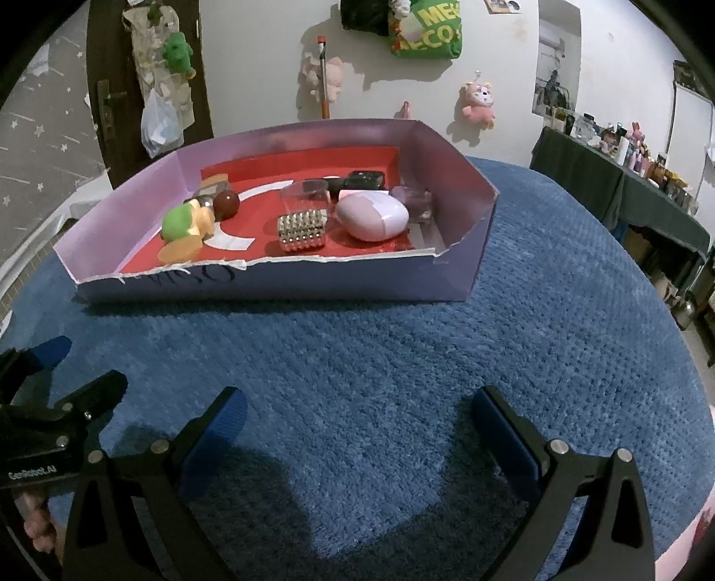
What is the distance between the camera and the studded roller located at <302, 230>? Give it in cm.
From the viewpoint of this photo, the studded roller located at <302, 230> is 17.1 cm away.
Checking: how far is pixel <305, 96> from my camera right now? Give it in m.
Pixel <305, 96> is at a depth of 1.053 m.
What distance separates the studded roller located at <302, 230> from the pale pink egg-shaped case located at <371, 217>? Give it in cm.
The Euclidean distance from the studded roller located at <302, 230> to the pale pink egg-shaped case located at <371, 217> measures 4.6 cm.
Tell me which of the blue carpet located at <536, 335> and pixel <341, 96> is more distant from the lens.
Of the pair the blue carpet located at <536, 335> and pixel <341, 96>, the one farther out is pixel <341, 96>.
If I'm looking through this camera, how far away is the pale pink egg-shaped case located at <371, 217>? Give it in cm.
The range from the camera to the pale pink egg-shaped case located at <371, 217> is 17.2 cm.
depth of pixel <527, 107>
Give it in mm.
In camera coordinates, pixel <527, 107> has a depth of 941 mm.
